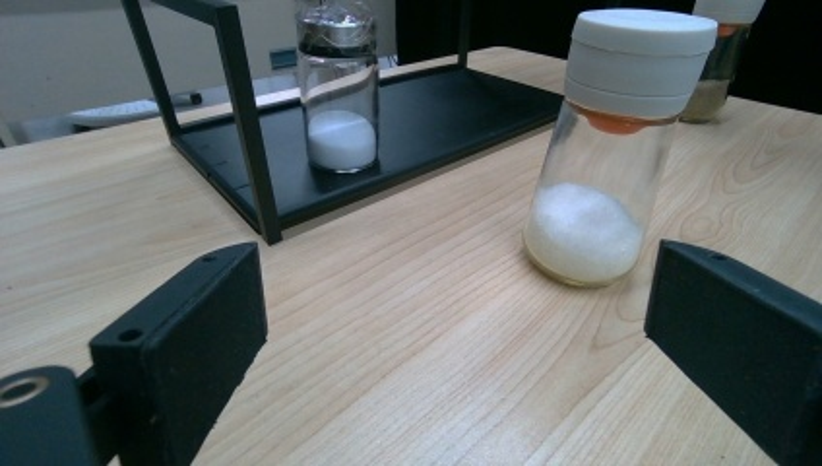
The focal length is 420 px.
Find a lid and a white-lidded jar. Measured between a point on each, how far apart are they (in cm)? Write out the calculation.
Lid: pixel (638, 53), depth ≈ 16.0 cm
White-lidded jar: pixel (720, 70), depth ≈ 42.9 cm
Difference across the image ≈ 25.0 cm
Depth difference = 42.9 - 16.0 = 26.9 cm
Straight-line distance = sqrt(difference across the image^2 + depth difference^2) = sqrt(25.0^2 + 26.9^2) = 36.7 cm
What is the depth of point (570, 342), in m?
0.20
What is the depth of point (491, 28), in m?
1.26
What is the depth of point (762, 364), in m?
0.07
